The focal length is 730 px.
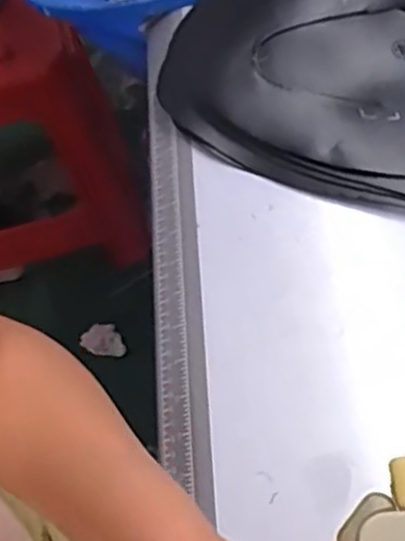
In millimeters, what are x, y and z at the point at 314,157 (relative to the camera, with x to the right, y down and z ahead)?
(82, -83, 528)

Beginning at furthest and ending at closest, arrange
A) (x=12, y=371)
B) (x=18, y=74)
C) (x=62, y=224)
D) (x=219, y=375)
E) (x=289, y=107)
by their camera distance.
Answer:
1. (x=62, y=224)
2. (x=18, y=74)
3. (x=289, y=107)
4. (x=219, y=375)
5. (x=12, y=371)

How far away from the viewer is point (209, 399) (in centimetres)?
47.0

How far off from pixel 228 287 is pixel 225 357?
53 millimetres

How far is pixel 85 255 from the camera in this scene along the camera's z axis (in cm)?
131.8

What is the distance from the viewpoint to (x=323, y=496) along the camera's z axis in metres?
0.442

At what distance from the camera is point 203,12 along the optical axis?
635 mm

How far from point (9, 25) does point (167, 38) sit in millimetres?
464

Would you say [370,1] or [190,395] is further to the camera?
[370,1]

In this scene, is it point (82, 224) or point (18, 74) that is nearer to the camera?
point (18, 74)

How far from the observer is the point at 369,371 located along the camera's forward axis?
47.7 cm

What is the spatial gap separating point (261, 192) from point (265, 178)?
1.3cm

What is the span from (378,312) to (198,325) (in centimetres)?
12.3

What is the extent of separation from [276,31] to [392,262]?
0.211 m

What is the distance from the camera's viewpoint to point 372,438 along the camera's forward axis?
0.456m

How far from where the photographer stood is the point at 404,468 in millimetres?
445

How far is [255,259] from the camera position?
517 mm

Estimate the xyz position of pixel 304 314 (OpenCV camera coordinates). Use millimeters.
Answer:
(70, 30, 495)

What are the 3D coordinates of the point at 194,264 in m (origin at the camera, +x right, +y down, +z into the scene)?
(-0.005, -0.005, 0.523)

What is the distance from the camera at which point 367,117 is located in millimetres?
539

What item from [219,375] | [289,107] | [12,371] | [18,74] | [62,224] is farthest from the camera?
[62,224]

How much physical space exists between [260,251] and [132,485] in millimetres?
226

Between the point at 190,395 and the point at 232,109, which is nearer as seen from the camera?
the point at 190,395
